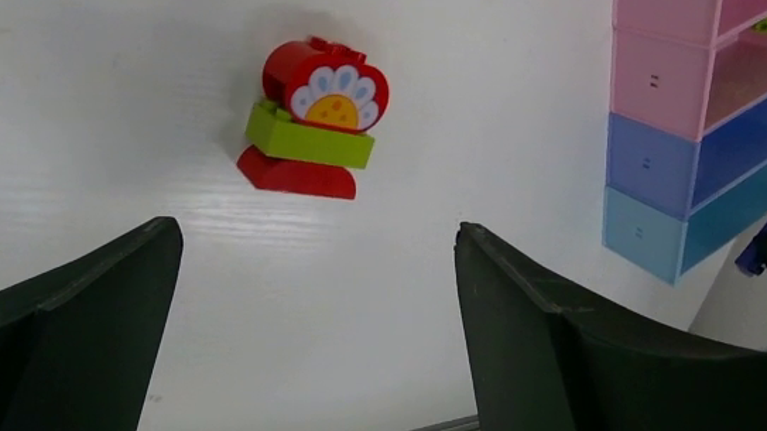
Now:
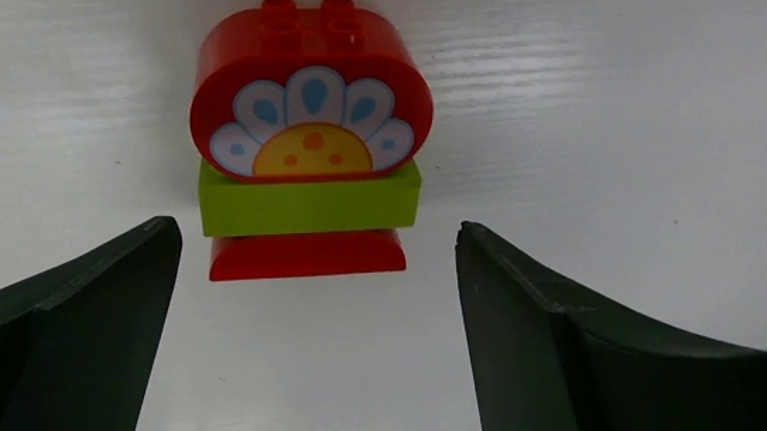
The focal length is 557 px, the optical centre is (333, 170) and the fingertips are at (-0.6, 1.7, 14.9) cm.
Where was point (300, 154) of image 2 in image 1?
[329, 111]
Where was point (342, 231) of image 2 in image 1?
[331, 166]
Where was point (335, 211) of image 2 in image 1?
[334, 150]
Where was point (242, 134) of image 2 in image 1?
[308, 94]
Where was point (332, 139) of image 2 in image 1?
[345, 106]
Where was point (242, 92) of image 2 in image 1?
[316, 70]
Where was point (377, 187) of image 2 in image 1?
[356, 139]
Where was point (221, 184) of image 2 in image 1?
[287, 122]
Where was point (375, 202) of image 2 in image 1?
[352, 149]
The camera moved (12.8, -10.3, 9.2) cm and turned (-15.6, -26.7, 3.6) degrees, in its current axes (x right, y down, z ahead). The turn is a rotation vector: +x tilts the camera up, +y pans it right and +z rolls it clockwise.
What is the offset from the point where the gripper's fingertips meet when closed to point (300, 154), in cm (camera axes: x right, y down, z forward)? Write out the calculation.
Same point in image 1: (329, 111)
Lens distortion: small
With the camera's turn undone = (329, 111) rotated by (15.6, 26.7, -3.6) degrees = (610, -80)
Parallax in x = 610 - 300 = 310 px
Pixels from centre = 610 - 333 = 277 px
Depth = (focal length × move right - pixels from centre × move ahead) / parallax = (557 × 12.8 - 277 × 9.2) / 310 = (7129.6 - 2548.4) / 310 = 4581.2 / 310 = 14.8 cm
Right of the camera = (x - centre x) × depth / focal length = (300 - 333) × 14.8 / 557 = -0.9 cm
Down from the camera = (y - centre y) × depth / focal length = (154 - 170) × 14.8 / 557 = -0.4 cm
Offset = (right, down, depth) - fingertips = (-0.9, -0.4, 14.8) - (-0.6, 1.7, 14.9) = (-0.3, -2.1, -0.1) cm
Would closing now pinch that exact spot? no
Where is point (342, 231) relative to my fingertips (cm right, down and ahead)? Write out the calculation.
Same point in image 1: (331, 166)
Lens distortion: small
With the camera's turn undone = (331, 166) rotated by (15.6, 26.7, -3.6) degrees = (613, -12)
Parallax in x = 613 - 342 = 271 px
Pixels from centre = 613 - 333 = 280 px
Depth = (focal length × move right - pixels from centre × move ahead) / parallax = (557 × 12.8 - 280 × 9.2) / 271 = (7129.6 - 2576) / 271 = 4553.6 / 271 = 16.8 cm
Right of the camera = (x - centre x) × depth / focal length = (342 - 333) × 16.8 / 557 = 0.3 cm
Down from the camera = (y - centre y) × depth / focal length = (231 - 170) × 16.8 / 557 = 1.8 cm
Offset = (right, down, depth) - fingertips = (0.3, 1.8, 16.8) - (-0.6, 1.7, 14.9) = (0.9, 0.1, 1.9) cm
Would closing now pinch that exact spot? maybe
